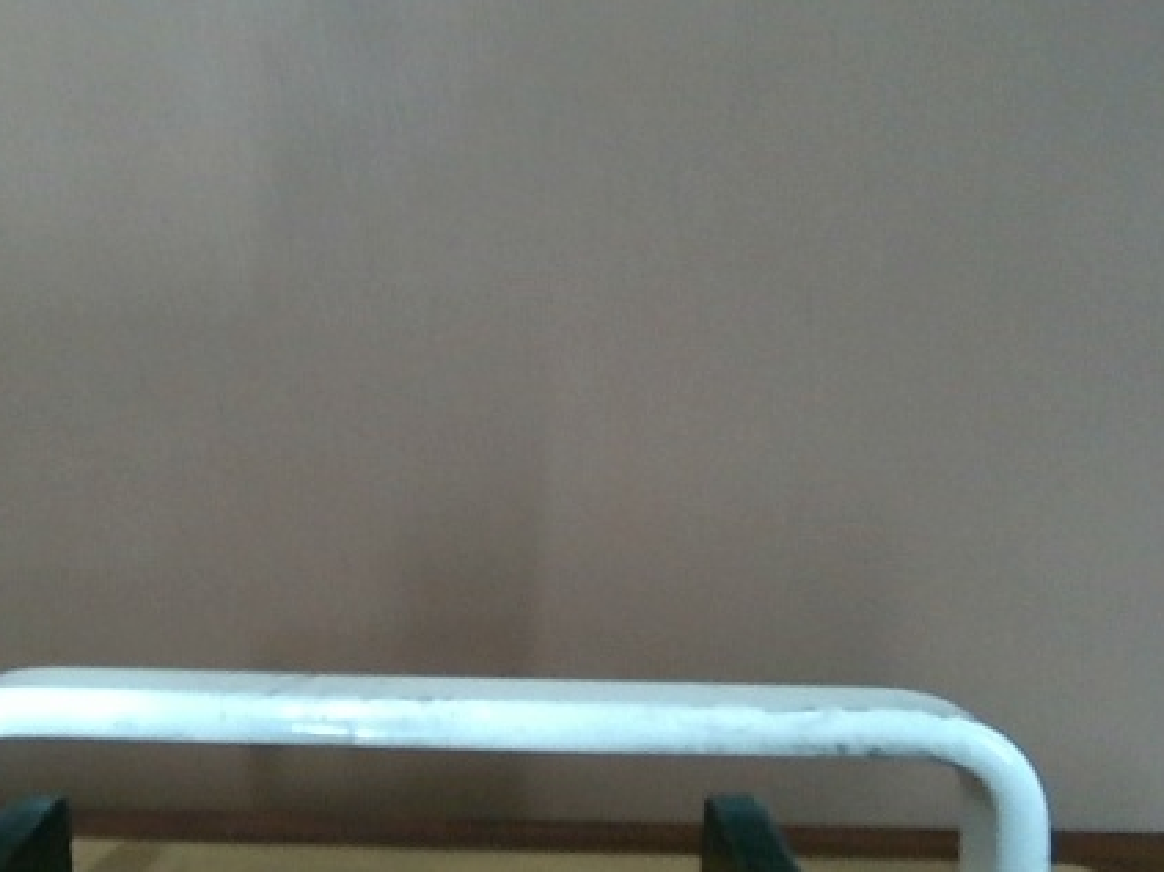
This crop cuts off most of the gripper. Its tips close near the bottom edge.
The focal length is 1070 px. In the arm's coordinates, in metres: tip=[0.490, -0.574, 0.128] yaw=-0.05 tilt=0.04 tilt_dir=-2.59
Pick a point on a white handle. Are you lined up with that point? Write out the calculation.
White handle: at (50, 700)
Where the gripper would land: (433, 620)
Offset right in the image ≈ -0.053 m
Offset up in the image ≈ 0.023 m, ignoring height (the point only appears below the landing spot because of the viewpoint)
Image right, in the arm's axes = (cos(yaw), sin(yaw)) = (cos(-0.05), sin(-0.05)) = (0.999, -0.050)
Image up, in the arm's axes = (-sin(yaw), cos(yaw)) = (0.050, 0.999)
Move = offset right * image right + offset up * image up = -0.053 * (0.999, -0.050) + 0.023 * (0.050, 0.999) = (-0.052, 0.026) m
Goal = tip + move = (0.490, -0.574) + (-0.052, 0.026) = (0.438, -0.548) m
Distance to move = sqrt((-0.052)^2 + 0.026^2) = 0.058 m
Lined up (within 0.02 m)? 0.058 >= 0.02, so no
